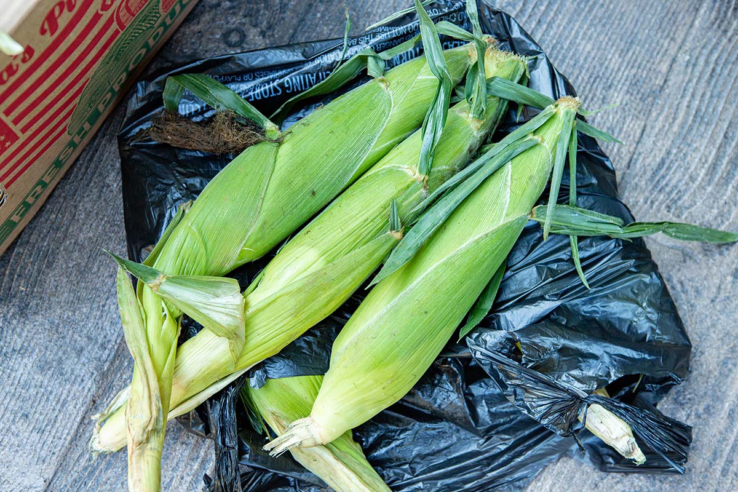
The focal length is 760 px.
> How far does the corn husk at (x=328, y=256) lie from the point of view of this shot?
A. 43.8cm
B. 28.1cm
A
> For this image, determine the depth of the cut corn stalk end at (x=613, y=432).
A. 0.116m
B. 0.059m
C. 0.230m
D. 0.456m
D
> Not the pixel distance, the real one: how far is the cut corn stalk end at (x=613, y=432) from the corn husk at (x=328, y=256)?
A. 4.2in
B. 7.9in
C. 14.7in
B
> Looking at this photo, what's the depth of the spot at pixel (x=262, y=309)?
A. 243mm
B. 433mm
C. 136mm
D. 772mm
B
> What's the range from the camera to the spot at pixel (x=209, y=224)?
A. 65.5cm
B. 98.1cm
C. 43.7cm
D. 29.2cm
C
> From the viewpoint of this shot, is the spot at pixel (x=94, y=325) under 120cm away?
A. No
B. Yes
B
